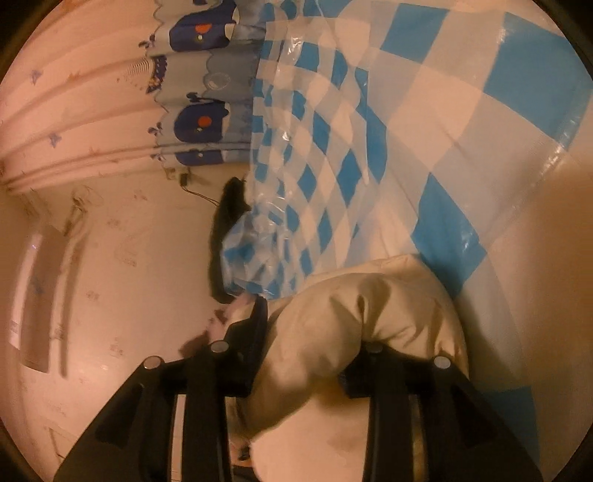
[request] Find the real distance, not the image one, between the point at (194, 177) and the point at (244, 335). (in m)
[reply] 1.256 metres
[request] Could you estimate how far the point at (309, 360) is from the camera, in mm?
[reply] 72 millimetres
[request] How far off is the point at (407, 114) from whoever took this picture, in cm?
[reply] 11.3 centimetres
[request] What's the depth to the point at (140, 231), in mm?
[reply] 1219 millimetres
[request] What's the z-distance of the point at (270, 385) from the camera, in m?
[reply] 0.071 metres
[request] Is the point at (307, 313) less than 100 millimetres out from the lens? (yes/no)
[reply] yes
